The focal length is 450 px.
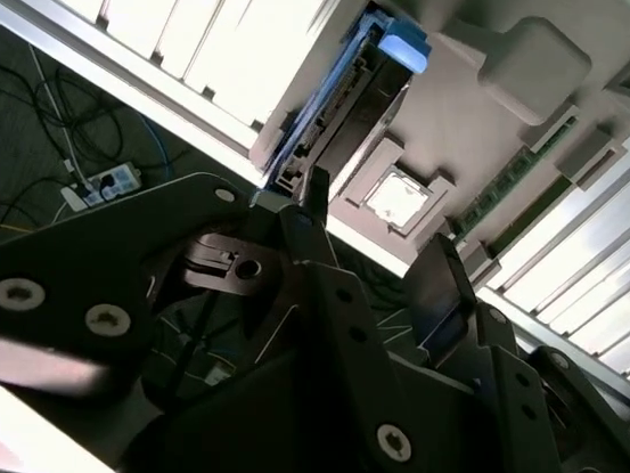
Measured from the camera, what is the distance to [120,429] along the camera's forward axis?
6.3 cm

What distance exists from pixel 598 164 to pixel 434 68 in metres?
0.124

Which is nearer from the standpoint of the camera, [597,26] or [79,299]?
[79,299]

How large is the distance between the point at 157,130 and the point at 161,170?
0.106m

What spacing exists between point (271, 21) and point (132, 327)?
268mm

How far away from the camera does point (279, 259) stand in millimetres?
108

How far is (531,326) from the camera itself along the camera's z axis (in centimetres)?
38.7

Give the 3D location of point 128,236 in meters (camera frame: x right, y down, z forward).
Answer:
(-0.034, 0.000, 0.083)

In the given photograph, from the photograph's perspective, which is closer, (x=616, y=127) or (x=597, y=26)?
(x=597, y=26)

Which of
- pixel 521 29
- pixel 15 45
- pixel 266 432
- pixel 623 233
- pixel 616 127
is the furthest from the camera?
pixel 15 45

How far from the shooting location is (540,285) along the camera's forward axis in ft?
1.196

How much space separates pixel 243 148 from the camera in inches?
13.13

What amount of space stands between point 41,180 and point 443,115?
1243 mm

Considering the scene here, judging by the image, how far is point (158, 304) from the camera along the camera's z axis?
0.092m

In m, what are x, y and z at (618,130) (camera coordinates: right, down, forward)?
(0.203, -0.071, 0.295)

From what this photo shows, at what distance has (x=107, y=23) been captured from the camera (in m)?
0.297

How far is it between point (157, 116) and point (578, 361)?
416 millimetres

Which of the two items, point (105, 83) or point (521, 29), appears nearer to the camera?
point (521, 29)

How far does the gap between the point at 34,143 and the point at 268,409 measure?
1350 mm

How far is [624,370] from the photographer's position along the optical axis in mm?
402

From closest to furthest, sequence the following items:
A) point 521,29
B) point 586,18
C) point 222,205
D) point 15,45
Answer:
point 222,205
point 521,29
point 586,18
point 15,45

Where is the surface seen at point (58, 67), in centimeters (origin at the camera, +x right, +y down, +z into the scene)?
(-61.0, -40.1, 109.0)

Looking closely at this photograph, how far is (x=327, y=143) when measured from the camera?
0.550ft
